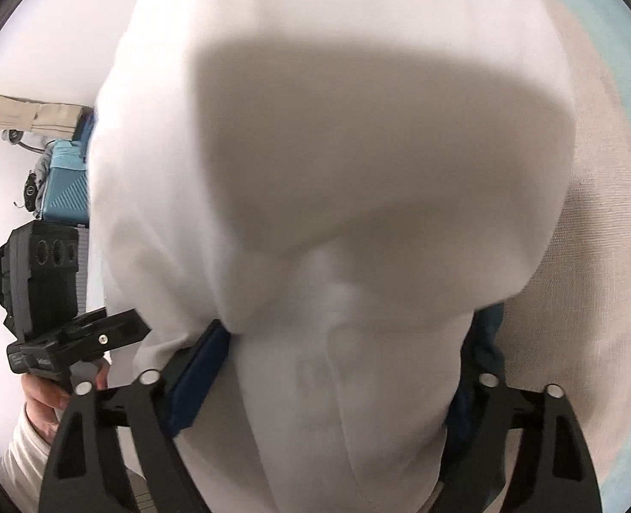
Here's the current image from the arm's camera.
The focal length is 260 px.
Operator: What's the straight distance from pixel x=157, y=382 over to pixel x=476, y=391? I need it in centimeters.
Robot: around 10.2 cm
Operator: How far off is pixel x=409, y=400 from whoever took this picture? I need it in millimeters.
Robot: around 74 mm
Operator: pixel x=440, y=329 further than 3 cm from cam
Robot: yes
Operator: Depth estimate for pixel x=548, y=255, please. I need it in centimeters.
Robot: around 8.2 cm
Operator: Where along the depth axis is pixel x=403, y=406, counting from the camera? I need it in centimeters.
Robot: around 7.4 cm
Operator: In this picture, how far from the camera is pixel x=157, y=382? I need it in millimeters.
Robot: around 67 mm
